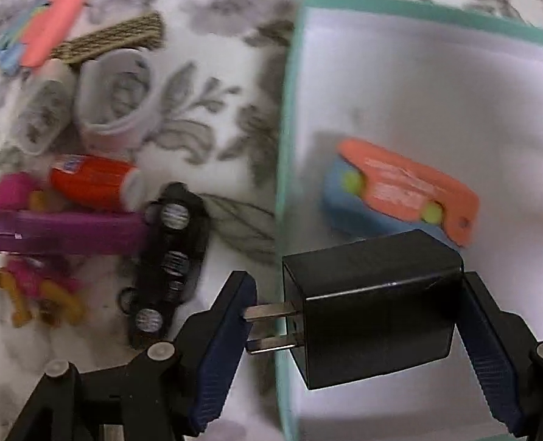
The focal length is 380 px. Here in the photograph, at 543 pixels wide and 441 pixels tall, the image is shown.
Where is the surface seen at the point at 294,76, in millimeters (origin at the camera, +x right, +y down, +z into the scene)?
(9, -67, 167)

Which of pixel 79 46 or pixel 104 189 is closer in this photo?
pixel 104 189

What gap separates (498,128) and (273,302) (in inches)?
6.14

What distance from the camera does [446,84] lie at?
187 mm

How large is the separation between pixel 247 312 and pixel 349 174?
8.1 centimetres

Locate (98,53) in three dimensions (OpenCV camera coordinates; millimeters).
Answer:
(-107, -93, 188)

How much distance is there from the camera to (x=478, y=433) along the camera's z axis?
0.469ft

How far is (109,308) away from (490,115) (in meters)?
0.233

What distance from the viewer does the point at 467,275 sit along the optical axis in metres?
0.097

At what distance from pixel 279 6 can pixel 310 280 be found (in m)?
0.182

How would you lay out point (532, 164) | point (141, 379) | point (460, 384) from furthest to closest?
point (532, 164)
point (460, 384)
point (141, 379)

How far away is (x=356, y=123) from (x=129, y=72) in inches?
5.41

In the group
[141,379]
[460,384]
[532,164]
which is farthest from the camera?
[532,164]

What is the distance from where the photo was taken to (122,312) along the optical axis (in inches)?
6.78

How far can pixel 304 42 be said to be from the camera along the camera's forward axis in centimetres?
19.5

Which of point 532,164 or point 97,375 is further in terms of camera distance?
point 532,164

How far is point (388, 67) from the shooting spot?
19.1 centimetres

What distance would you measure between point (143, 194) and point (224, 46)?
9.7 cm

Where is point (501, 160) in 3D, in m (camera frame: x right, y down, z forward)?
(0.125, -0.031, 0.176)

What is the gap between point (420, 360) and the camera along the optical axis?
10.5 cm

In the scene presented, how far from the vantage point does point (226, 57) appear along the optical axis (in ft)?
0.657

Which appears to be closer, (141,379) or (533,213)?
(141,379)

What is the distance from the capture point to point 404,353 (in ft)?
0.338
